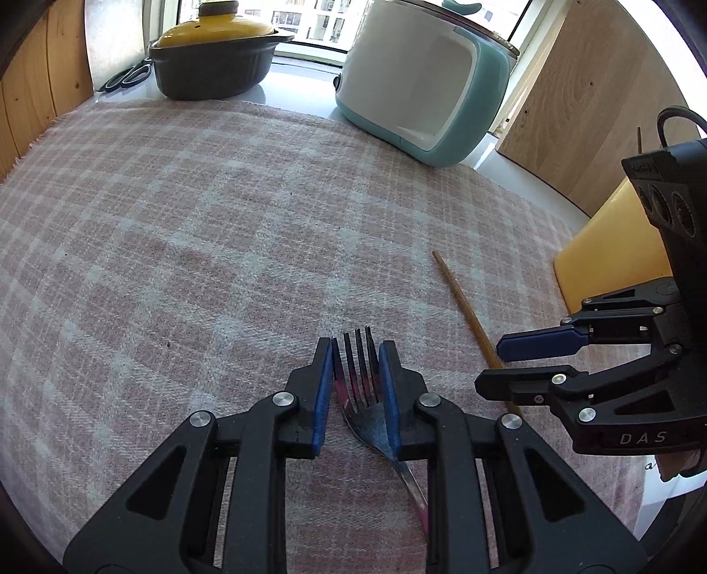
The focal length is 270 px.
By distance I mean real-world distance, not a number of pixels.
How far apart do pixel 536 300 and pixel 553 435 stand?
11.1 cm

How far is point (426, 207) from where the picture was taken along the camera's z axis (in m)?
0.206

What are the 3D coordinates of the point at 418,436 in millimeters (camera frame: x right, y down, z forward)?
(18, 45, 67)

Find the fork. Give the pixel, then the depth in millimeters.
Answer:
(363, 398), 118 millimeters

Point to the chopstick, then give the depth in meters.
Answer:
[464,305], 0.162 meters

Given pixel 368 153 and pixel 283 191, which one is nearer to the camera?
pixel 283 191

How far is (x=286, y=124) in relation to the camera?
22.2 centimetres

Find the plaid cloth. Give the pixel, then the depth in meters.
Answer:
[212, 230], 0.145 meters

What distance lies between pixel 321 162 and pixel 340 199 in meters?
0.044

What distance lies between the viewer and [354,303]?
146 mm

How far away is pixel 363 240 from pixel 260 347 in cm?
9.1

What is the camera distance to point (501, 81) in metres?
0.139

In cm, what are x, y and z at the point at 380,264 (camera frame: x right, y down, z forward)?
(1.6, -0.9, 16.4)

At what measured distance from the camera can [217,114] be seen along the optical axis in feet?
0.680

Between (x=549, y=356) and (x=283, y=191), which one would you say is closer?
(x=549, y=356)

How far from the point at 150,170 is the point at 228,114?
103 mm

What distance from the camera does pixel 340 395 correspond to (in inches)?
4.61

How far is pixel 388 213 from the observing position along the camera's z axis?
7.45 inches

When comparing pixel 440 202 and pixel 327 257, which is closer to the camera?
pixel 327 257

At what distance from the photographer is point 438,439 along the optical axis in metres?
0.062
